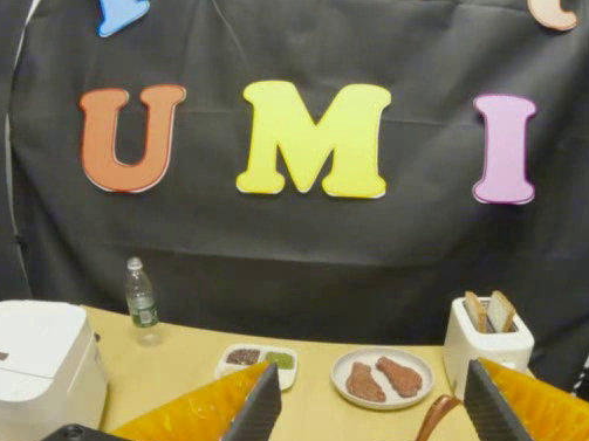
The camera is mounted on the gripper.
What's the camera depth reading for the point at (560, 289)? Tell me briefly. Estimated at 33.4 inches.
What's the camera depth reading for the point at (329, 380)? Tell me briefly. Estimated at 27.2 inches.
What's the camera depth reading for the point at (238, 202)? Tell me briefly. Estimated at 36.6 inches.
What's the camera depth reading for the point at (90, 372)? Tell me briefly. Estimated at 19.9 inches.
